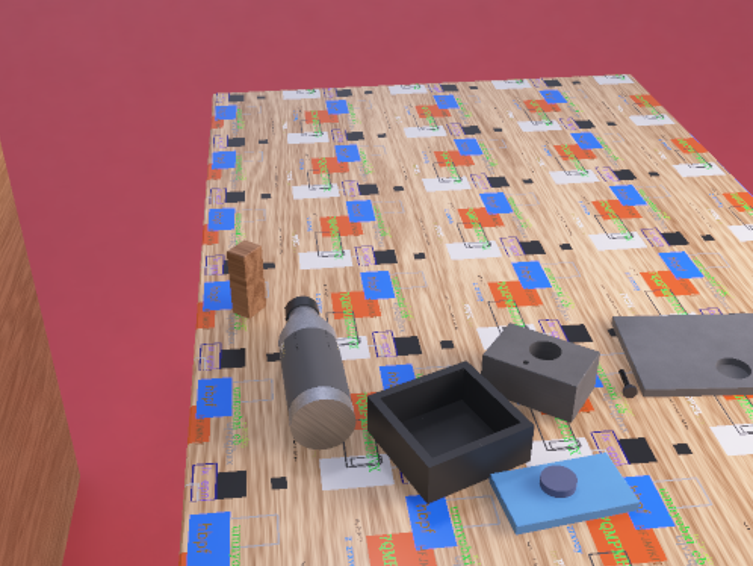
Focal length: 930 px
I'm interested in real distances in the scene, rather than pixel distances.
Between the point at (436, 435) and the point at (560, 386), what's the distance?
Around 4 in.
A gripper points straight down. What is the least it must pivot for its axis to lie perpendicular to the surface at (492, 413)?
Around 90°.
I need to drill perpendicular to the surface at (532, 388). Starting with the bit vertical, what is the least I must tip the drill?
Around 90°.
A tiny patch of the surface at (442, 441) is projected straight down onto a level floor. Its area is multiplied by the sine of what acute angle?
Around 90°.
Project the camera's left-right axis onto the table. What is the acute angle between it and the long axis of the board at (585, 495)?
Around 15°.
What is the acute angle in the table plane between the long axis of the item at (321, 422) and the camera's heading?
Around 10°.
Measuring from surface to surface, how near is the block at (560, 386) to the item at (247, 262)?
Around 9 in.
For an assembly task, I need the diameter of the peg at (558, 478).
Around 1 in.
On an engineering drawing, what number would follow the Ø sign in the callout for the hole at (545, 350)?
Around 1 in.
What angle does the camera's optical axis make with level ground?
Around 33°.
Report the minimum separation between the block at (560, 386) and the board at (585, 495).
Around 2 in.
